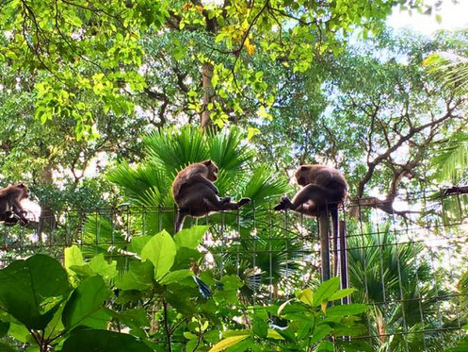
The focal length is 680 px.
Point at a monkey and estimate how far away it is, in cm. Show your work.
Position in the image: (321, 203)
Endpoints: (305, 164), (346, 286)
Span in pixels = √((346 − 305)² + (286 − 164)²) = 129 px
Real span ≈ 78.8 cm
Depth = focal length × real span / span in pixels = 680 × 78.8 / 129 = 415.4 cm
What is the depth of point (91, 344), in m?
1.221
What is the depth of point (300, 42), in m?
5.022
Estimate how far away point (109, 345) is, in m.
1.221
